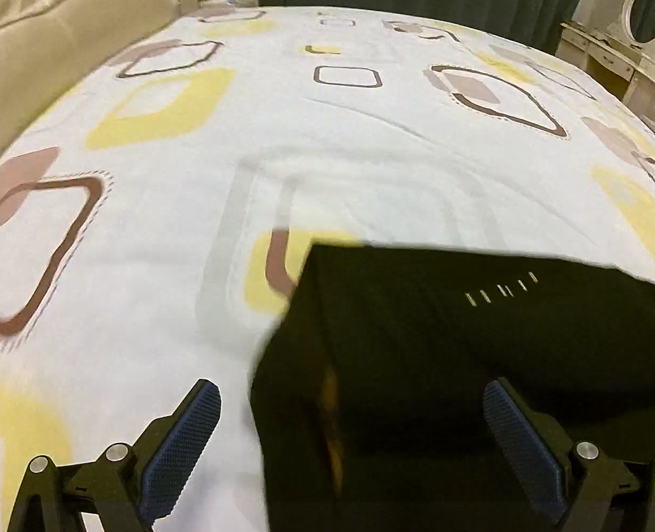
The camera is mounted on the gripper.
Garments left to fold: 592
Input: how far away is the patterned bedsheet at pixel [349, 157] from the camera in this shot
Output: 0.327 metres.
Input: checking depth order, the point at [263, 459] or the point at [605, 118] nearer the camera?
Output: The point at [263, 459].
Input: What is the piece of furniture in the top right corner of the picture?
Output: A light-colored dresser or vanity
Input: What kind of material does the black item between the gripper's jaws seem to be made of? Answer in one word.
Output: Fabric
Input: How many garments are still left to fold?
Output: There are 592 garments left to fold.
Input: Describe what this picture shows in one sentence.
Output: A gripper with two dark jaws is positioned at a piece of black cloth lying on a bed with a white sheet patterned with rounded yellow, brown and grey squares.
